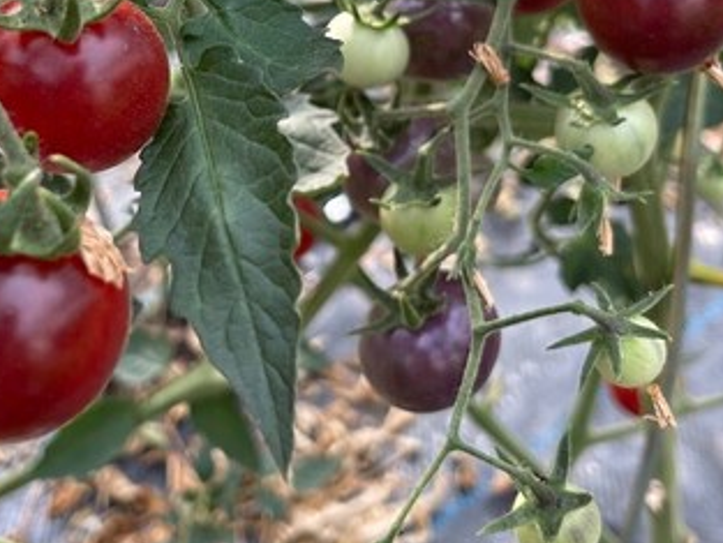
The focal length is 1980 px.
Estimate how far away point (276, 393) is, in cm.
30.1
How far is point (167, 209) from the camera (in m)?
0.32
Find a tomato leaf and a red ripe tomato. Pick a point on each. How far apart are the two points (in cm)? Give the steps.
Tomato leaf: at (227, 227), depth ≈ 31.1 cm
Red ripe tomato: at (1, 329), depth ≈ 28.1 cm
Difference across the image ≈ 3.5 cm
Depth difference = 31.1 - 28.1 = 3.0 cm
Straight-line distance = √(difference across the image² + depth difference²) = √(3.5² + 3.0²) = 4.6 cm
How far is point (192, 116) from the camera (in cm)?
32.1
